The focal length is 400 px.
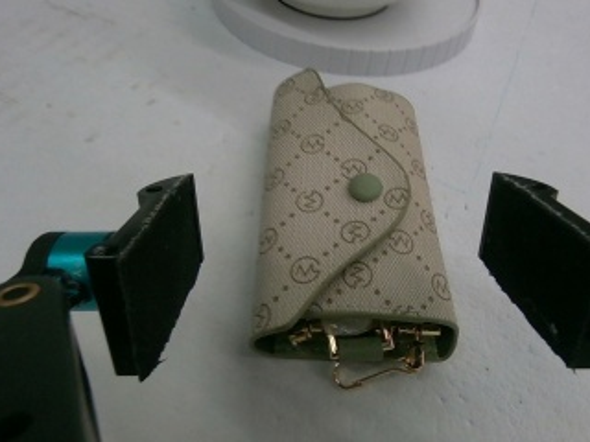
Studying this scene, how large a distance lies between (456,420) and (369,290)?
48mm

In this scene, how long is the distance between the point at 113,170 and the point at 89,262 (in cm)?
10.1

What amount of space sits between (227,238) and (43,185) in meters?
0.075

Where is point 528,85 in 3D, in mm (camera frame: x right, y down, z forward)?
(128, -75, 215)

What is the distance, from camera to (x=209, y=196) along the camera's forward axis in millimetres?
156

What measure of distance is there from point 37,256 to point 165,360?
0.053 meters

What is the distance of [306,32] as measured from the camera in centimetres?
20.6

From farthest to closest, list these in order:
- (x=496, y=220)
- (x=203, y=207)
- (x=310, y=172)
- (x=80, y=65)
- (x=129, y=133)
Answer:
(x=80, y=65) → (x=129, y=133) → (x=203, y=207) → (x=310, y=172) → (x=496, y=220)

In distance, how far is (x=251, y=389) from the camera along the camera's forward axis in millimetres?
116

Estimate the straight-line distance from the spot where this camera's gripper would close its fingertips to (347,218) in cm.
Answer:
0.9

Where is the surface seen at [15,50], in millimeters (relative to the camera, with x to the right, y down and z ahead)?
(-140, -85, 204)

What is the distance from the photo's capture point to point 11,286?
0.069 m

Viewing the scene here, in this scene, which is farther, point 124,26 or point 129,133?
point 124,26

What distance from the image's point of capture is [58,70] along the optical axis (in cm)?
19.6

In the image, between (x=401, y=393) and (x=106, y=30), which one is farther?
(x=106, y=30)

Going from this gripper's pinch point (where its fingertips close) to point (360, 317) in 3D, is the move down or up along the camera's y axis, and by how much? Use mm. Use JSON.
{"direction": "down", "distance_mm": 20}

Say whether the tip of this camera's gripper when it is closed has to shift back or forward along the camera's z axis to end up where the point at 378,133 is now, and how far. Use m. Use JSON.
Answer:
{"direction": "forward", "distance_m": 0.034}

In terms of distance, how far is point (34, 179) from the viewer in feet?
0.513

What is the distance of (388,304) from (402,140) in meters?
0.068

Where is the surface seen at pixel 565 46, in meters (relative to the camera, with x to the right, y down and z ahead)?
(0.168, -0.109, 0.242)

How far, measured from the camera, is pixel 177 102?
187mm

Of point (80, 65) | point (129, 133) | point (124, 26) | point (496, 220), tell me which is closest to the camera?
point (496, 220)

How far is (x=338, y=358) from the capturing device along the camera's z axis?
0.111 m

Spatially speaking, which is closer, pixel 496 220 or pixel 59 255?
pixel 59 255

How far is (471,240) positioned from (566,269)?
0.075 metres

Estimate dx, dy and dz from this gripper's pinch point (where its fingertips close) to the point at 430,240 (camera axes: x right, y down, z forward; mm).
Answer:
(30, 0, 12)

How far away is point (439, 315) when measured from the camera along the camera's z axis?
11.0 cm
